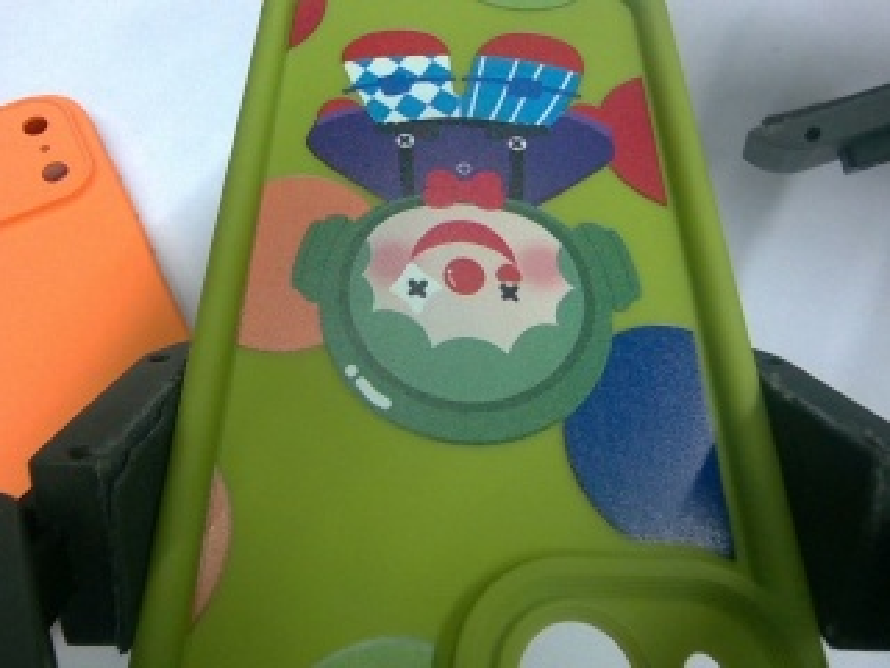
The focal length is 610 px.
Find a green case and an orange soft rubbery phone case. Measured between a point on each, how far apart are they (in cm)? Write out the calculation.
Green case: pixel (476, 427), depth ≈ 7.2 cm
Orange soft rubbery phone case: pixel (18, 299), depth ≈ 16.9 cm
Gap across the image ≈ 11.9 cm
Depth gap = 16.9 − 7.2 = 9.7 cm
Total distance = √(gap across the image² + depth gap²) = √(11.9² + 9.7²) = 15.4 cm
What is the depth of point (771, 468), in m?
0.07
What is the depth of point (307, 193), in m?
0.08
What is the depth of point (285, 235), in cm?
8.2
